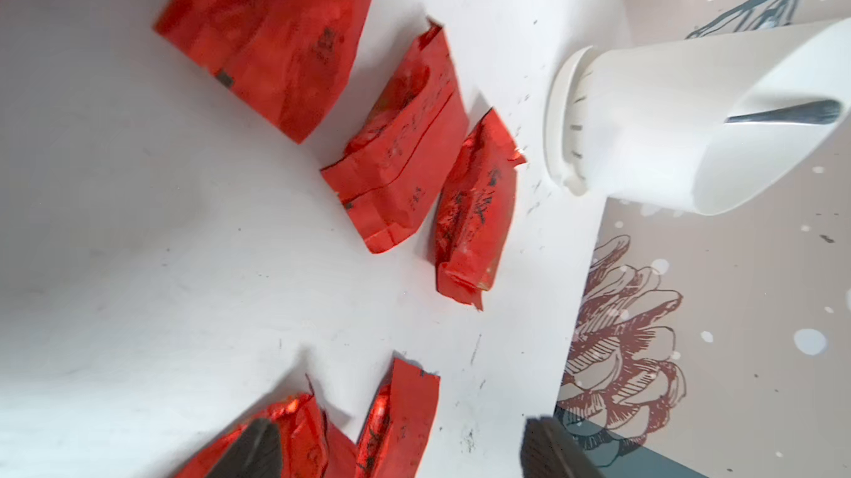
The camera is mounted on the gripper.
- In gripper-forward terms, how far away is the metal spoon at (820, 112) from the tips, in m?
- 0.224m.
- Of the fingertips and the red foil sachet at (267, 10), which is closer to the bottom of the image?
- The fingertips.
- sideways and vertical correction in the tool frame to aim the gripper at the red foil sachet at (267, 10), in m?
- Left 0.040m / up 0.078m.
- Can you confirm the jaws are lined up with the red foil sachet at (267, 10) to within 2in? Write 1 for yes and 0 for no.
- 0
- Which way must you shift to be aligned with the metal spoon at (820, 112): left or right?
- Right.
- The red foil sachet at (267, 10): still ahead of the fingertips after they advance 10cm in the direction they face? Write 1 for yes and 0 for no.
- 0
